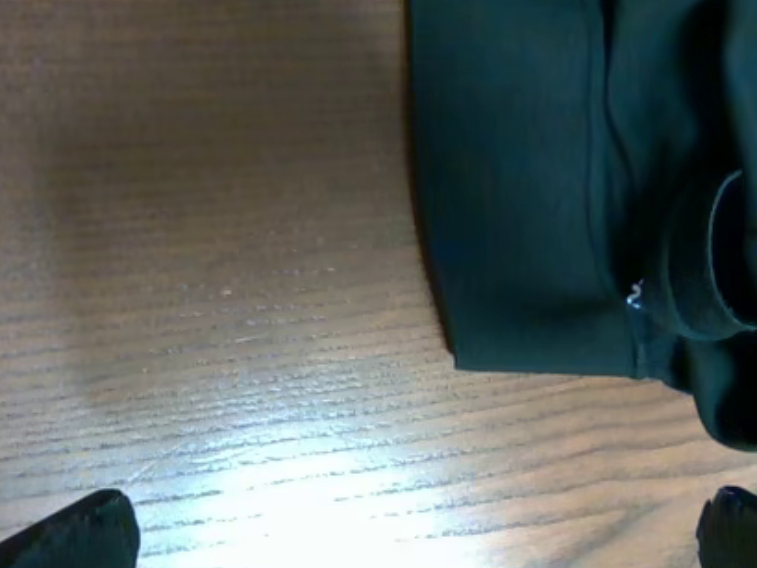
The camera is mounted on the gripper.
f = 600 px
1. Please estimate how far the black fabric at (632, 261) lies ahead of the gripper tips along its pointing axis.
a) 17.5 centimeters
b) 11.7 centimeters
b
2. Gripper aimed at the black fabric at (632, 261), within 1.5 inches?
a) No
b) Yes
a
